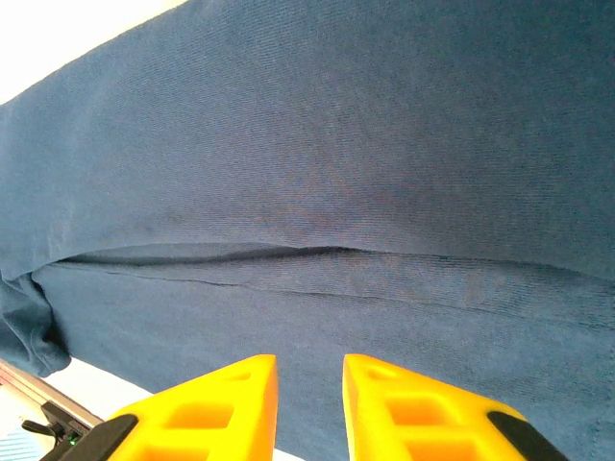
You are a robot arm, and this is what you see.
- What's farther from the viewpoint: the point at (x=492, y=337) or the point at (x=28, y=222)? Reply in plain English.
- The point at (x=28, y=222) is the more distant one.
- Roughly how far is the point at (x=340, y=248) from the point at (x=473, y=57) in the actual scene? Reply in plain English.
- Somewhere around 2.9 inches.
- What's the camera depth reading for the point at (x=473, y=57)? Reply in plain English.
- Depth: 3.6 inches.
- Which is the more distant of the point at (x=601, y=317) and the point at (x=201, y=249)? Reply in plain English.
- The point at (x=201, y=249) is the farther one.
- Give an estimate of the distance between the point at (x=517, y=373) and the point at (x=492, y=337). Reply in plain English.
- Close to 0.6 inches.
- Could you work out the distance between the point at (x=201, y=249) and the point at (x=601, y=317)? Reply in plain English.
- They're about 6.0 inches apart.
